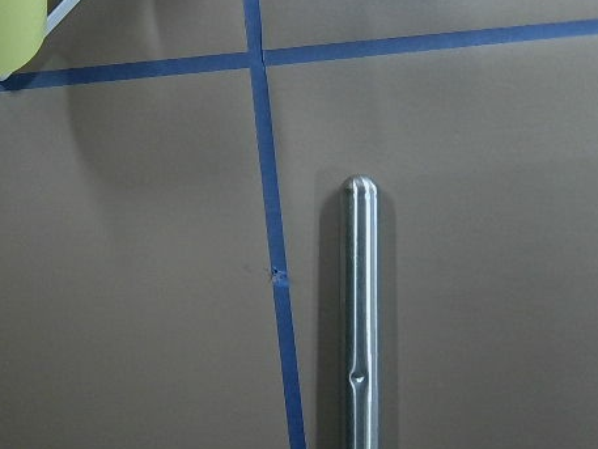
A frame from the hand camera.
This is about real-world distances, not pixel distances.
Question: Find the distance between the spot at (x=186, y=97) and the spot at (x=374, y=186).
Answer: The distance is about 126 mm.

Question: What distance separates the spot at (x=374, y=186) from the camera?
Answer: 363 mm, roughly.

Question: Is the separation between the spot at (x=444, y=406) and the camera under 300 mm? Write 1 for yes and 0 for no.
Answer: 0

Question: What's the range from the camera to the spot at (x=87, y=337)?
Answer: Depth: 365 mm.

